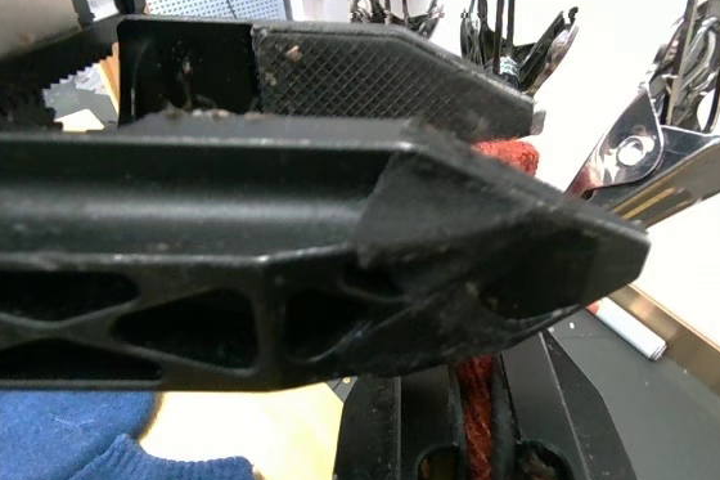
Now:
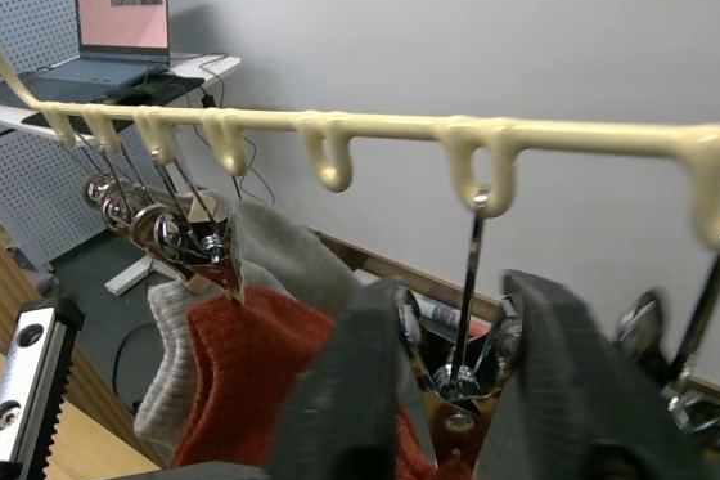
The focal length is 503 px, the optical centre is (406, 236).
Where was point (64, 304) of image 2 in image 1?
moved
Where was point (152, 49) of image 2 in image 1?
out of view
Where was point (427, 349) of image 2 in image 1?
on the gripper
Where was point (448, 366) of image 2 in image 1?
on the gripper
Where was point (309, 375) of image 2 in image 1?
on the gripper
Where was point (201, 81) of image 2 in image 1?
out of view
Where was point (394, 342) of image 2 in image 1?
on the gripper
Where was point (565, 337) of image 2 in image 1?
on the gripper
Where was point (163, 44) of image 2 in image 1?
out of view
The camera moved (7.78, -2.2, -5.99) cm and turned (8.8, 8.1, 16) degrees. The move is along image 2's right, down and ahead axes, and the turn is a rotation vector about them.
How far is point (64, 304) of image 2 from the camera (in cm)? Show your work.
Match in image 1: it moved, so can't triangulate
Estimated depth ≈ 13.7 cm
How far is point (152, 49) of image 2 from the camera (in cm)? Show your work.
Match in image 1: out of view, so can't triangulate
Estimated depth ≈ 108.0 cm
